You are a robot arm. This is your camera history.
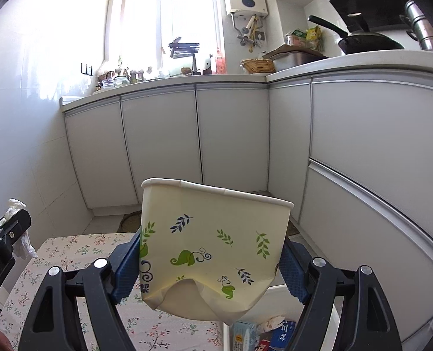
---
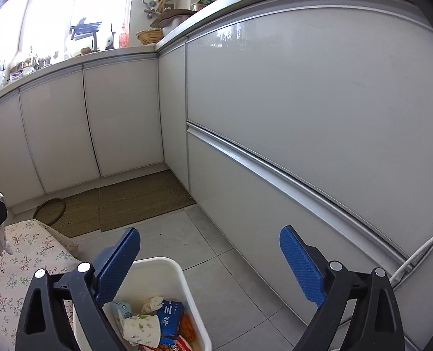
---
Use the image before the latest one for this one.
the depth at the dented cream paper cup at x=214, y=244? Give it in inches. 3.3 inches
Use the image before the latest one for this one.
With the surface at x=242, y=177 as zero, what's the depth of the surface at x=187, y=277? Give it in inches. -38.3 inches
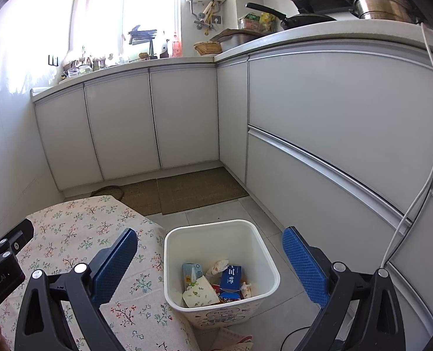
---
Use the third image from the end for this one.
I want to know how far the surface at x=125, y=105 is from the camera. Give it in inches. 31.7 inches
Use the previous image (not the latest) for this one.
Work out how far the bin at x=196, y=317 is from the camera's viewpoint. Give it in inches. 8.3 inches
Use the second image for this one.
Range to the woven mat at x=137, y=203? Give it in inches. 33.0 inches
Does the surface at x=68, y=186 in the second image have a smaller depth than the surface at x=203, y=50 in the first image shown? Yes
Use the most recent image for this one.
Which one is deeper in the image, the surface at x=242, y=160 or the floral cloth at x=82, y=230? The surface at x=242, y=160
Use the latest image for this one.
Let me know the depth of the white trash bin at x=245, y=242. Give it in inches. 18.1 inches
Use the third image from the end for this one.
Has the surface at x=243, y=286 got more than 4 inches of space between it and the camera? No
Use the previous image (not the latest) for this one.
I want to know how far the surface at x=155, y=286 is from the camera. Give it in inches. 13.0 inches
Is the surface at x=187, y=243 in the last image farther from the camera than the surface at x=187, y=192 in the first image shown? Yes
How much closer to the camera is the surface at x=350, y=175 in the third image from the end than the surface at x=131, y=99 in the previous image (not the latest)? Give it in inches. 14.4 inches
